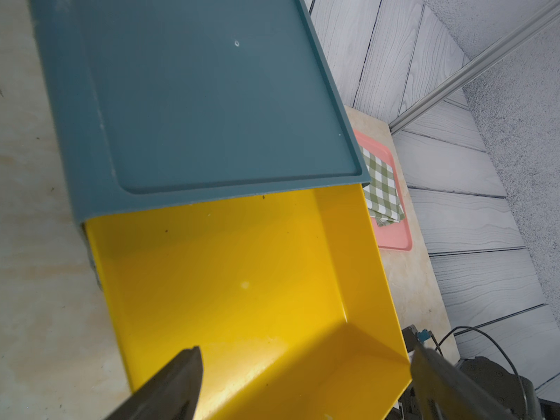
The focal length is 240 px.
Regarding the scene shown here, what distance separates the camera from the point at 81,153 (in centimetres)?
9.5

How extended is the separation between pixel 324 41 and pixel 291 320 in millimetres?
552

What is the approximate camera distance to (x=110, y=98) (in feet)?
0.359

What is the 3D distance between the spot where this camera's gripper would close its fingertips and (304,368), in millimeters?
127

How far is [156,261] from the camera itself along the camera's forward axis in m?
0.156

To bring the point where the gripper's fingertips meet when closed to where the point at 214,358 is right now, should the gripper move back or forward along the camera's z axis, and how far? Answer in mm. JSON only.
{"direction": "forward", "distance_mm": 69}

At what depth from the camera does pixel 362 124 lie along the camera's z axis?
0.667 metres

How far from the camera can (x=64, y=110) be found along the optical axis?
98mm

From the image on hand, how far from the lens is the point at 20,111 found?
276mm

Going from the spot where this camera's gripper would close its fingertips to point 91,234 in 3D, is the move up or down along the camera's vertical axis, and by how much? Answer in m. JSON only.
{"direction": "up", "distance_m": 0.046}

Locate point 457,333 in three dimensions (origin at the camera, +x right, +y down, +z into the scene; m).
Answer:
(0.523, 0.340, 0.631)

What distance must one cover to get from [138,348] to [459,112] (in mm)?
865

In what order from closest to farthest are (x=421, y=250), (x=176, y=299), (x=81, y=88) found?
(x=81, y=88) → (x=176, y=299) → (x=421, y=250)

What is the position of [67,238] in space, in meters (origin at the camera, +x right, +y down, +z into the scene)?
(-0.216, 0.028, 0.259)

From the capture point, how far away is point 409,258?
0.594 meters

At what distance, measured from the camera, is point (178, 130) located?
4.83 inches

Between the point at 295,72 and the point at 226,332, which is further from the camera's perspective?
the point at 295,72

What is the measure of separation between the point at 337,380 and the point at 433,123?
2.553 ft

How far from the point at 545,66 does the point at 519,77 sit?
4.6 cm

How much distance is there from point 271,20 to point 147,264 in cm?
19.6

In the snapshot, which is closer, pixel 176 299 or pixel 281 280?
pixel 176 299

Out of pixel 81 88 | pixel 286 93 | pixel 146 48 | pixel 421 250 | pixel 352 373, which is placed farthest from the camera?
pixel 421 250

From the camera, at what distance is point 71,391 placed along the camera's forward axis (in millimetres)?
223

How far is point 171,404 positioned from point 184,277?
9.5 centimetres

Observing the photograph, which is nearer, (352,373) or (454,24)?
(352,373)

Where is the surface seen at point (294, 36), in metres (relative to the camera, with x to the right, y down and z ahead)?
(0.014, -0.139, 0.208)

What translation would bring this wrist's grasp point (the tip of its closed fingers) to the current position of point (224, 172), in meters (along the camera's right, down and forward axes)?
(-0.037, -0.073, 0.036)
